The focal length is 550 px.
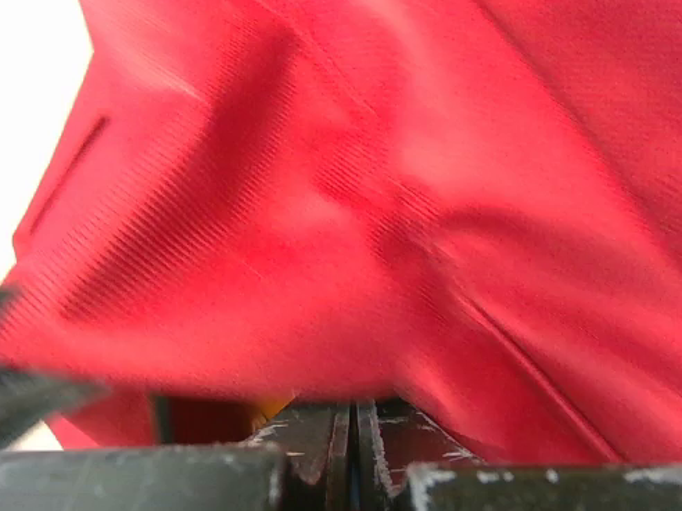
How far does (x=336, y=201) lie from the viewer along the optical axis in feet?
0.352

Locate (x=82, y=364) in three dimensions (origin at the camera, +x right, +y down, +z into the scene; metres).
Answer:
(-0.046, 0.020, 0.097)

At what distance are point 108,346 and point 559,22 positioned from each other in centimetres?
10.0

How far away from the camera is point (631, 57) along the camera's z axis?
95 mm

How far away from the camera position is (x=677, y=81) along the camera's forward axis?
0.304 feet

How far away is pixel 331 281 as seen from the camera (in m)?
0.101

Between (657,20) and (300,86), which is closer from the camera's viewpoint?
(657,20)

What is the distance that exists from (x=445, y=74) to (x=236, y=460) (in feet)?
0.297

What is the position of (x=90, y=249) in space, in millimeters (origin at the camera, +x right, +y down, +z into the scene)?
(-44, -1, 97)

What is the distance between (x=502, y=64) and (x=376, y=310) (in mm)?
52

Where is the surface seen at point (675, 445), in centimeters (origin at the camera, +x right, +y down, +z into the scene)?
(6.0, 3.4, 9.2)

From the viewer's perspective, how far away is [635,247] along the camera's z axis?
0.311 feet

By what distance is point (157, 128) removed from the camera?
10.3cm

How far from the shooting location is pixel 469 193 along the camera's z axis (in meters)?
0.100

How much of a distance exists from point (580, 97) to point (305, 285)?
61 mm

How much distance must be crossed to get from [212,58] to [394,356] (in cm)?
6.8

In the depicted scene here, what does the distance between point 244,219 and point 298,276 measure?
0.053 feet

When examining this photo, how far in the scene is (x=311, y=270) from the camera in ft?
0.337

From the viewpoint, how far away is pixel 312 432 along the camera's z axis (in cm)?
8.6
